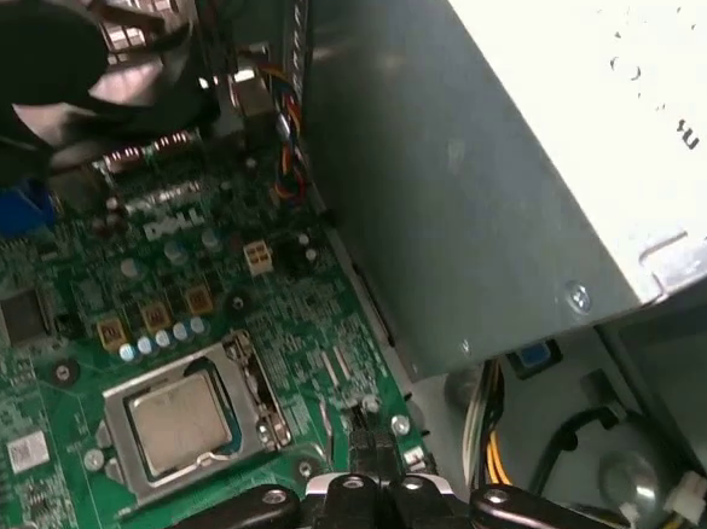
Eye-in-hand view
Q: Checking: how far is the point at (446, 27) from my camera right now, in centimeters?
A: 9.8 cm.
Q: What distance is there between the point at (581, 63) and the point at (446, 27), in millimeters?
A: 28 mm.
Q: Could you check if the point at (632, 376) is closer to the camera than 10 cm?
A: No.
